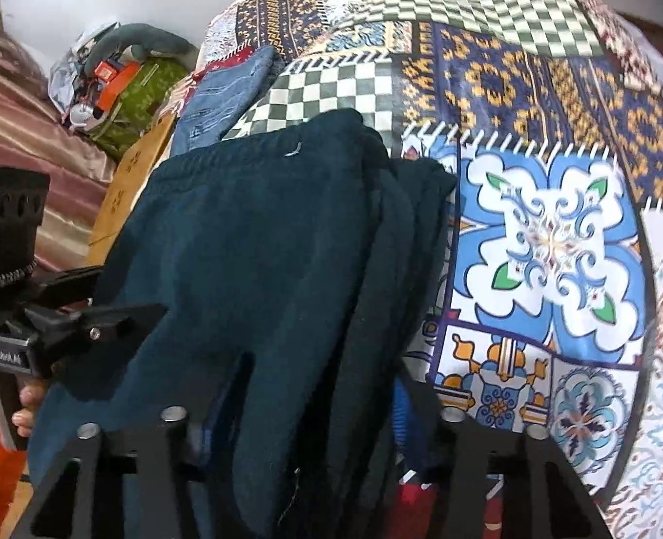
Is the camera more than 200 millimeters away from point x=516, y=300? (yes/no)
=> no
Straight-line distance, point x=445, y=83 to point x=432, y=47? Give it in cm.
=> Estimated: 4.0 centimeters.
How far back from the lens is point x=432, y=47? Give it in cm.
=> Approximately 18.2 centimeters.
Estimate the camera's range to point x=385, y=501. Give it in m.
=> 0.098 meters, roughly.
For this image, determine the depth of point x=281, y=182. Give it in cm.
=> Its depth is about 12.6 centimeters.
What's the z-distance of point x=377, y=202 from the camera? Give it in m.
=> Roughly 0.117 meters.
